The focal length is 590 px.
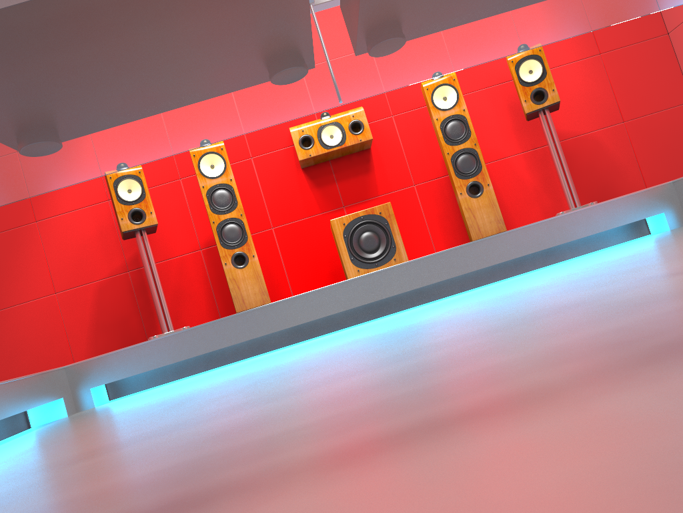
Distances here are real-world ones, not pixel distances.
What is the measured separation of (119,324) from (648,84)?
155 inches

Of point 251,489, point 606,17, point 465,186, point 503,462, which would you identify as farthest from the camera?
point 465,186

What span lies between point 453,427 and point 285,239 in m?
3.37

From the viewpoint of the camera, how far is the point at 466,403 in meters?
0.73

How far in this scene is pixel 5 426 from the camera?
2792 mm

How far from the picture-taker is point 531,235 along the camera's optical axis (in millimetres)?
3182

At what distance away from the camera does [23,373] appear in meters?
3.88

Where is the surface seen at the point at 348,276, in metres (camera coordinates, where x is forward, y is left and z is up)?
(3.33, -0.04, -0.11)

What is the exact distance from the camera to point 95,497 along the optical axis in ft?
2.75

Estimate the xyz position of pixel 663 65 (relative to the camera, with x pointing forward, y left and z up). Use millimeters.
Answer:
(4071, -2215, 1311)

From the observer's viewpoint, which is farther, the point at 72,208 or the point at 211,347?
the point at 72,208

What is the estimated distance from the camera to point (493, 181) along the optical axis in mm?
4002

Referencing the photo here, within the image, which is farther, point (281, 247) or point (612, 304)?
point (281, 247)

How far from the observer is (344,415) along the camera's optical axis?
0.88 m

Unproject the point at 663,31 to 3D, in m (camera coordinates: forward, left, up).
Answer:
(4.09, -2.22, 1.55)

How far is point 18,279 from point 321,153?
2182 mm

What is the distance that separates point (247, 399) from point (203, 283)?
102 inches

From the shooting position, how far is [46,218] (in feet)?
13.0

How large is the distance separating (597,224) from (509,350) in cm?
247

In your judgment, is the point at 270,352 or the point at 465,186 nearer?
the point at 270,352

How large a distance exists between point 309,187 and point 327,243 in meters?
0.40

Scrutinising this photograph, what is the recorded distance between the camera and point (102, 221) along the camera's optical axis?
13.0 feet

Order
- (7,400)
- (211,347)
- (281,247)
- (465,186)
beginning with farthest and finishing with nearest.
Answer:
1. (281,247)
2. (465,186)
3. (211,347)
4. (7,400)
